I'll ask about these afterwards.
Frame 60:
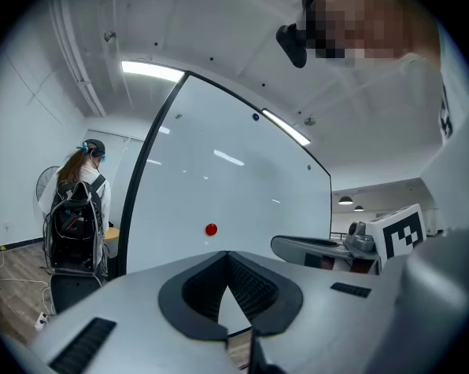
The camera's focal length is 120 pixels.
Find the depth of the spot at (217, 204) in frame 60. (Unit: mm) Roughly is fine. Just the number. 289
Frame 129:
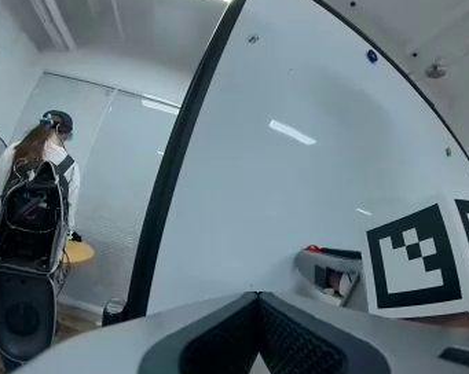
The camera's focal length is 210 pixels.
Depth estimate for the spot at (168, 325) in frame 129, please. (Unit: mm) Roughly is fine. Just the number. 71
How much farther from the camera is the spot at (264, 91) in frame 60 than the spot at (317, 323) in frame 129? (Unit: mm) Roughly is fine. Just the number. 1856
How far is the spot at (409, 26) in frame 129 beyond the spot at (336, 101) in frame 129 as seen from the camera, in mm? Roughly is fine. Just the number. 1142
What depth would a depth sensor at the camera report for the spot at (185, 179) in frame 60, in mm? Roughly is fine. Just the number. 256
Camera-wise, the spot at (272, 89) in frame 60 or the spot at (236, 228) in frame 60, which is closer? spot at (236, 228) in frame 60
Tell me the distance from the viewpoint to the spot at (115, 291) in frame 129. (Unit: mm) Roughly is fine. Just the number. 1874
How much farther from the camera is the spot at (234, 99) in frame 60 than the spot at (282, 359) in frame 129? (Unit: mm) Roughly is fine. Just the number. 277
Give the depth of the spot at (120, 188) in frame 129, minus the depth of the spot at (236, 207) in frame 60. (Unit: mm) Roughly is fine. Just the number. 1775
